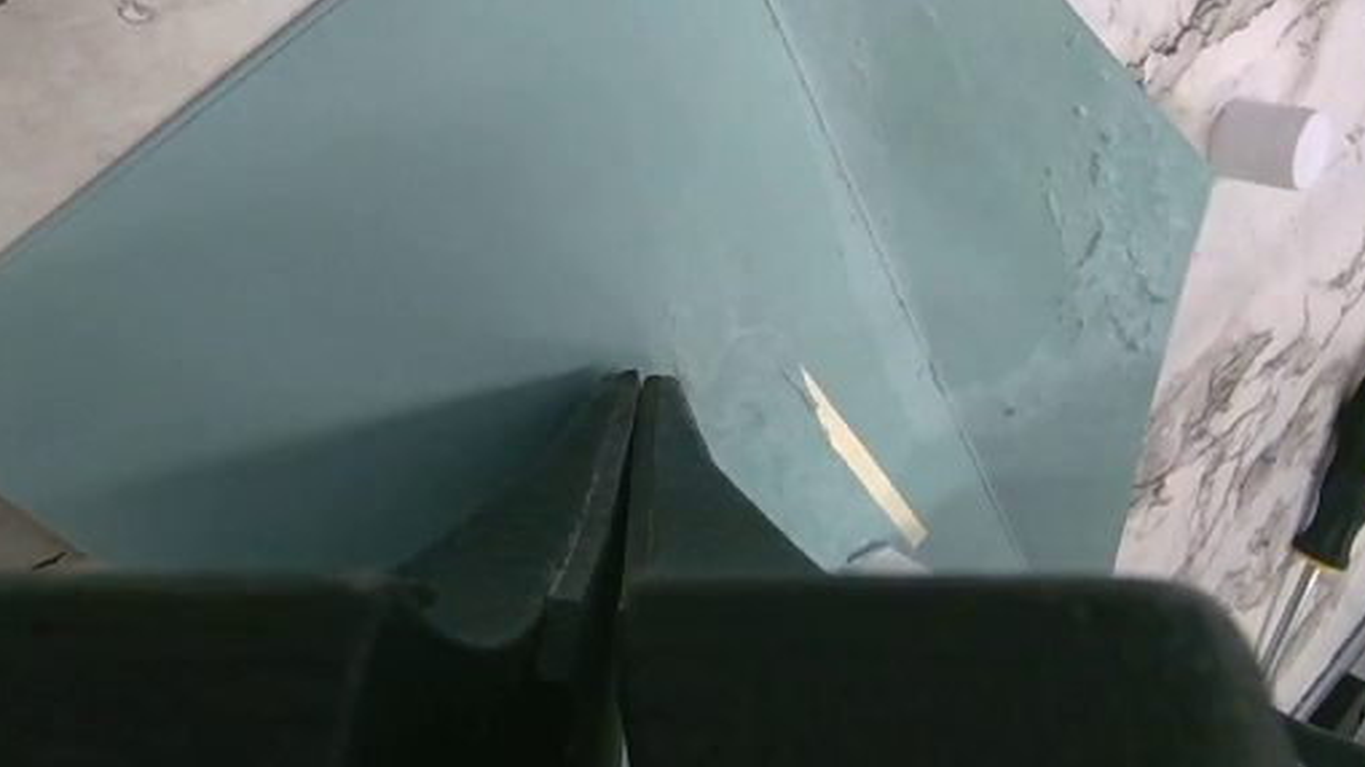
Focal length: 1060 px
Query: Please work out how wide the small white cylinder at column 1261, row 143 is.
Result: 1.9 cm
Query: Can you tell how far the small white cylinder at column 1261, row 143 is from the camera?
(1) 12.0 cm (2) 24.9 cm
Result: 2
